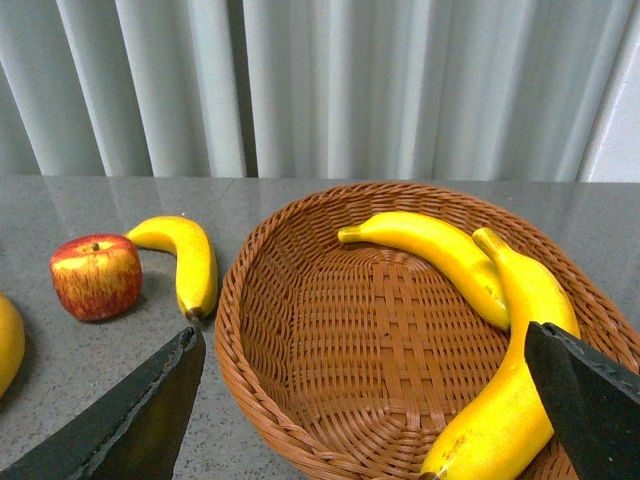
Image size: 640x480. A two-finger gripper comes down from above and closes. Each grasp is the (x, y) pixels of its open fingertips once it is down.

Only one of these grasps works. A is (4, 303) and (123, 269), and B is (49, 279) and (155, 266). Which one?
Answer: B

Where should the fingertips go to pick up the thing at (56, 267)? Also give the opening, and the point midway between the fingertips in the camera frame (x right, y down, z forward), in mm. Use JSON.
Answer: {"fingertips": [[42, 295], [153, 262]], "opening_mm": 90, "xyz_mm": [-192, 29, 346]}

